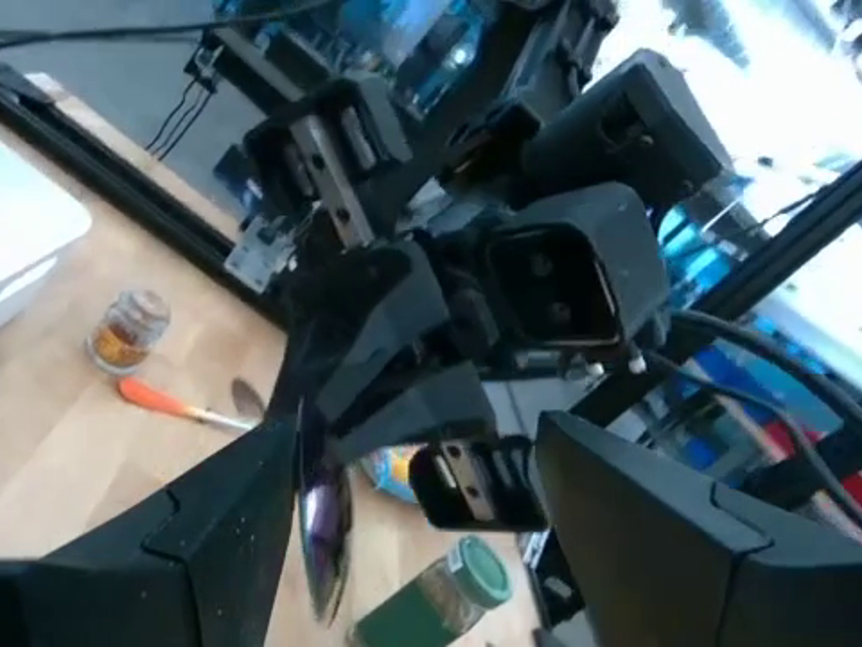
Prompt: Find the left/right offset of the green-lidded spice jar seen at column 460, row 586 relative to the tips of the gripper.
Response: right 49 mm

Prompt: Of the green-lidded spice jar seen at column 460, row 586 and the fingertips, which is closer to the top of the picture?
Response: the fingertips

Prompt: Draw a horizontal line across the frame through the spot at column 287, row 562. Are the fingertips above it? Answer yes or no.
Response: yes

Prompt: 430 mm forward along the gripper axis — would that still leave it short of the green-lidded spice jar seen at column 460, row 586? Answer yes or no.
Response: no

